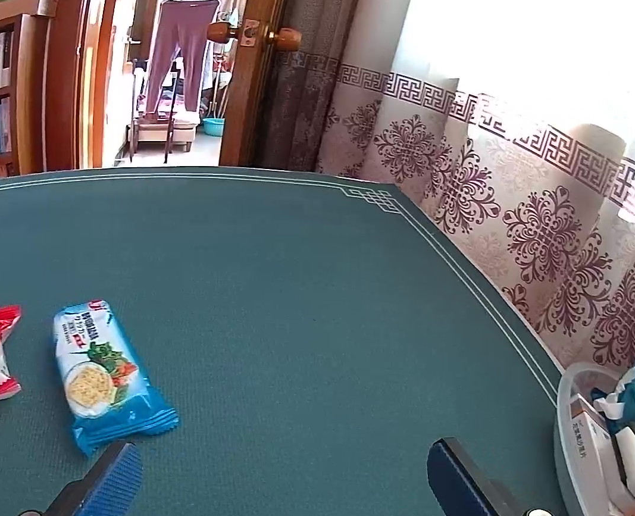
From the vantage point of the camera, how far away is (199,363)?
204 mm

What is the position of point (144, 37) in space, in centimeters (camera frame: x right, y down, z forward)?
(-130.4, -188.9, 235.5)

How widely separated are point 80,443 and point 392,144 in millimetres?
695

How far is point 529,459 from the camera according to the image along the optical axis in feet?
0.653

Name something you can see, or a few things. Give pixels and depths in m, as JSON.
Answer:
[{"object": "patterned curtain", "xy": [582, 253], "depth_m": 0.305}, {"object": "blue snack packet", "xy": [106, 378], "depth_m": 0.153}, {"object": "open wooden door", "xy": [261, 38], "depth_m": 0.615}, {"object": "green table", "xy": [285, 277], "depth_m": 0.301}]

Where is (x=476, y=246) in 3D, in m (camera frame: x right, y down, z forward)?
(0.219, -0.024, 0.477)

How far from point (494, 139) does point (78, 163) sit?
57.58 inches

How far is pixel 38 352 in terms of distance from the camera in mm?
174

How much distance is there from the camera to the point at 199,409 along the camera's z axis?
177mm

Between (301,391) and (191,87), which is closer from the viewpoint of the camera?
(301,391)

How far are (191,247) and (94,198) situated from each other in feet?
0.485

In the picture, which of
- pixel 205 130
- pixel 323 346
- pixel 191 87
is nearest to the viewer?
pixel 323 346

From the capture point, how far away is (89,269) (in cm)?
24.9

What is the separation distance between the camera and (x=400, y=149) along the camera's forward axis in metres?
0.696

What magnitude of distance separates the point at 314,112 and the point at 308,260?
72.4 centimetres

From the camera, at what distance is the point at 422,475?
175mm

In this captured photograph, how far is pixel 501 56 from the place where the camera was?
1.310ft

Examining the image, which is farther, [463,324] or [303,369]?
[463,324]
